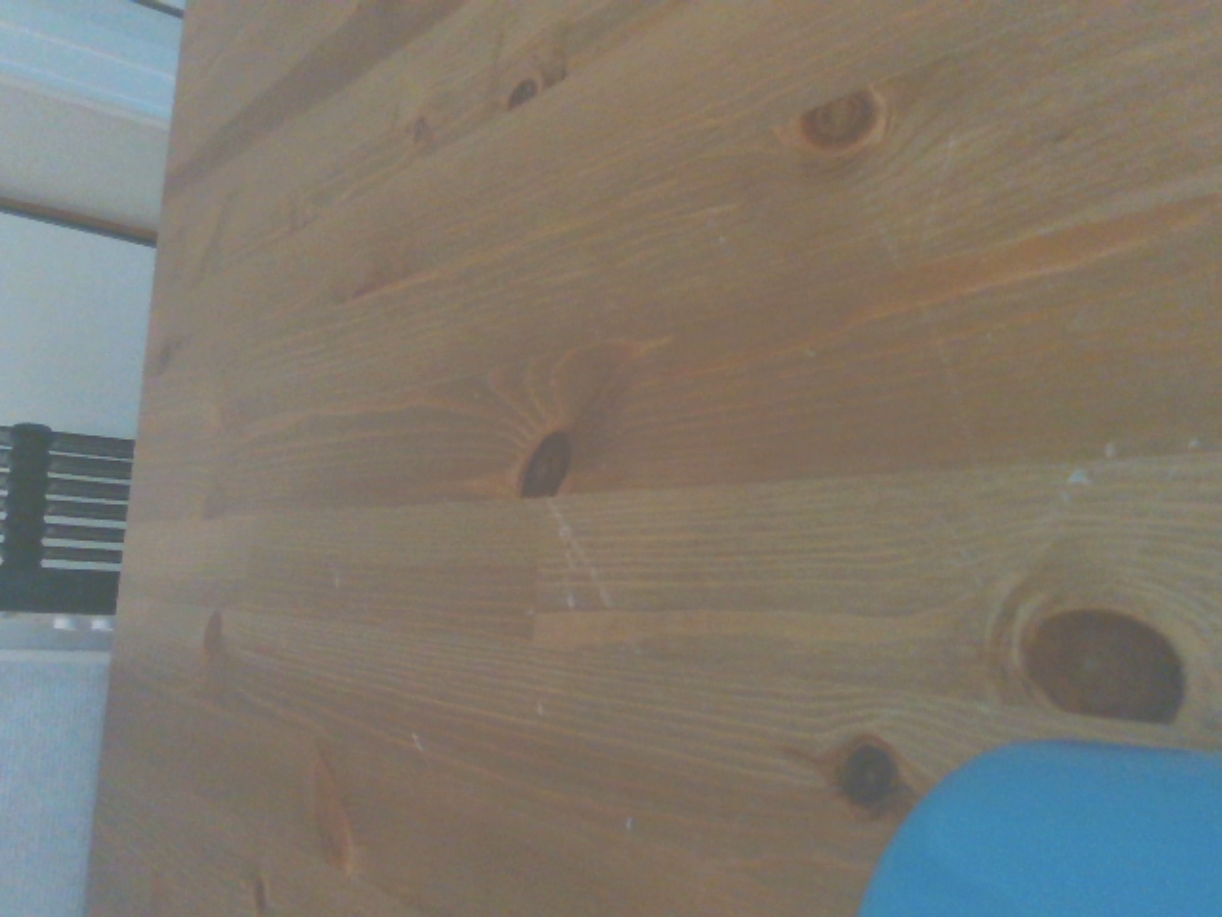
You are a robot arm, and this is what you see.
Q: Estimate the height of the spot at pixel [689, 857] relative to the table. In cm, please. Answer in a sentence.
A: It's 0.0 centimeters up.
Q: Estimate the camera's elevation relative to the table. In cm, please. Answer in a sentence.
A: The camera is at 20.1 centimeters.
